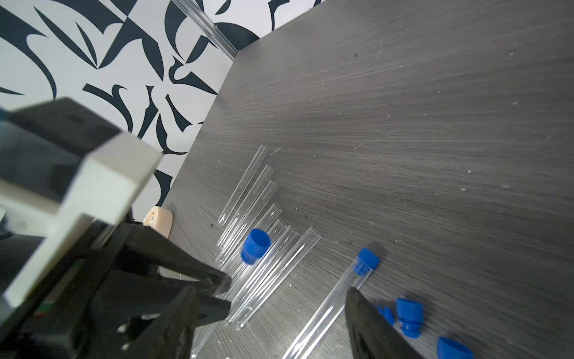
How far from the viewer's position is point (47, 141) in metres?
0.072

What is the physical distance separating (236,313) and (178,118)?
0.620 meters

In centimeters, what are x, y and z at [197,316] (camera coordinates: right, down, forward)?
(-2.9, 4.6, 7.3)

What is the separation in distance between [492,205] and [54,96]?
82.5 cm

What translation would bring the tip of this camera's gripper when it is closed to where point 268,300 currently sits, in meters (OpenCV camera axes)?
(-0.011, 0.082, 0.144)

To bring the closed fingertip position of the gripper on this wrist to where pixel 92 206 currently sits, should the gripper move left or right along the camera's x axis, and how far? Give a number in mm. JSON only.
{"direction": "left", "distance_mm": 77}

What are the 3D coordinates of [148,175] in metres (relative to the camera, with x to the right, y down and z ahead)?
(-0.062, -0.003, 0.097)

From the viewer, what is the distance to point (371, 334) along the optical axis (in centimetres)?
7.0

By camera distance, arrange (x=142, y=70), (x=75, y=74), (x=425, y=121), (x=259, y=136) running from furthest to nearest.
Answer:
(x=142, y=70), (x=75, y=74), (x=259, y=136), (x=425, y=121)

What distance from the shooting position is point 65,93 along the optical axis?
20.19 inches

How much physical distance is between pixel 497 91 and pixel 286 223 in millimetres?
231

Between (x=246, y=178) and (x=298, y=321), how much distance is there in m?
0.231

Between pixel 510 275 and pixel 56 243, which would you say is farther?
pixel 510 275

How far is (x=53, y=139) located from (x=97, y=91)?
66.4cm

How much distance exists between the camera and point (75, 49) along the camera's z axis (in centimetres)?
51.0

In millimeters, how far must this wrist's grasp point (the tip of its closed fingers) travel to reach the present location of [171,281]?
88

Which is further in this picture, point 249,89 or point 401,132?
point 249,89

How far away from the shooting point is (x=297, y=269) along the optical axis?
0.747 feet

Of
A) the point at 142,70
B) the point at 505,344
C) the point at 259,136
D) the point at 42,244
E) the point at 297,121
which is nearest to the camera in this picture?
the point at 42,244

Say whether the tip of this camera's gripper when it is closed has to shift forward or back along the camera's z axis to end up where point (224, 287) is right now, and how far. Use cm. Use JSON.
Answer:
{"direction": "forward", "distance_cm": 6.4}

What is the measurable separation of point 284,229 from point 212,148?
37.6 centimetres

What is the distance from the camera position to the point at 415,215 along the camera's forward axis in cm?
16.9

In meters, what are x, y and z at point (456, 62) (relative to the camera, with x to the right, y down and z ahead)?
(0.175, -0.108, 0.195)

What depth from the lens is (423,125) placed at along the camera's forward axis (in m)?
0.193

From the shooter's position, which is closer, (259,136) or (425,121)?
(425,121)

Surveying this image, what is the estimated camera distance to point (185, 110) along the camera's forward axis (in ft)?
2.269

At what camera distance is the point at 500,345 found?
0.380 ft
